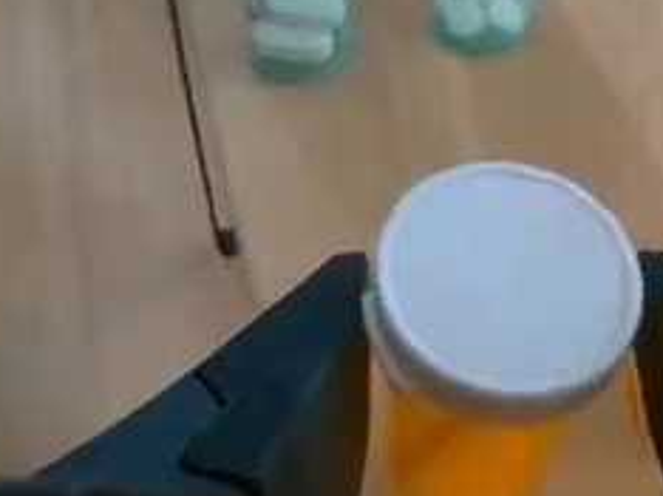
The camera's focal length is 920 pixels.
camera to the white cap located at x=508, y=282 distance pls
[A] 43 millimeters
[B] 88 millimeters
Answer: [B]
